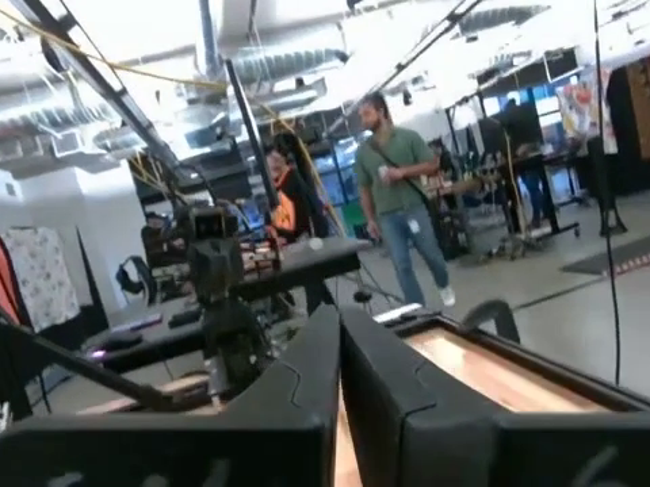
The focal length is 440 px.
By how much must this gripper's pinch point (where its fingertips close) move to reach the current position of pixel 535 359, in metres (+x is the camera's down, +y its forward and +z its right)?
(0.130, 0.471, 0.268)

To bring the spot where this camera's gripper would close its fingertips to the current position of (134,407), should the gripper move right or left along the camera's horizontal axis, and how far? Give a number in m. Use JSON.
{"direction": "left", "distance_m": 0.343}

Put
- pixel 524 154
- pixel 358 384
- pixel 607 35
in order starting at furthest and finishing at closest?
pixel 607 35 → pixel 524 154 → pixel 358 384

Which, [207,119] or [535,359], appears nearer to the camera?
[535,359]

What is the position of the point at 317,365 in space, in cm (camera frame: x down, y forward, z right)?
(2.0, 7.2, -0.1)

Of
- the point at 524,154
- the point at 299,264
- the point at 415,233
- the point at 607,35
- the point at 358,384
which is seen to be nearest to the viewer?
the point at 358,384

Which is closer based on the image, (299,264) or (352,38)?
(299,264)

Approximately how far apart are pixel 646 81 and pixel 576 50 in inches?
33.34

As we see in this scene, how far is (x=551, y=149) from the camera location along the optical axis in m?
5.090

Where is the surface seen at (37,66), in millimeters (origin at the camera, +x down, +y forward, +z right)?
(-1659, 3948, -2698)

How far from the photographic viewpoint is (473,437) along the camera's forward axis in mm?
44

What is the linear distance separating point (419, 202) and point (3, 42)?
3.705m

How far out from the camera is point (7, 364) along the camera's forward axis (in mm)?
664

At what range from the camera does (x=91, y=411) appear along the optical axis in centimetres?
84.7

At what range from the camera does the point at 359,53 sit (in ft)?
16.694

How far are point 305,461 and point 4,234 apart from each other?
19.856 feet

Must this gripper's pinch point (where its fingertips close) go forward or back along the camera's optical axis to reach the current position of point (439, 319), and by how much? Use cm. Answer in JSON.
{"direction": "forward", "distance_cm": 70.7}

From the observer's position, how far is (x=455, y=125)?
5.349m

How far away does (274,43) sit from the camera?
15.638ft

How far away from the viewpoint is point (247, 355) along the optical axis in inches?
29.84

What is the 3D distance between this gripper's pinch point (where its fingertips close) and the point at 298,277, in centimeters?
100.0

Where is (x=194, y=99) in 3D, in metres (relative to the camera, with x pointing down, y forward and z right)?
(-1.666, 4.999, -1.512)

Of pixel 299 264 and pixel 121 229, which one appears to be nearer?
pixel 299 264

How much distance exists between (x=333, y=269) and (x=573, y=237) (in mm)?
4179

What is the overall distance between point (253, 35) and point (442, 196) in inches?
107.73

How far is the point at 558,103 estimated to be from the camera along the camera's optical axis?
5.263 metres

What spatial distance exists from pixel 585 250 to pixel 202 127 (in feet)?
13.994
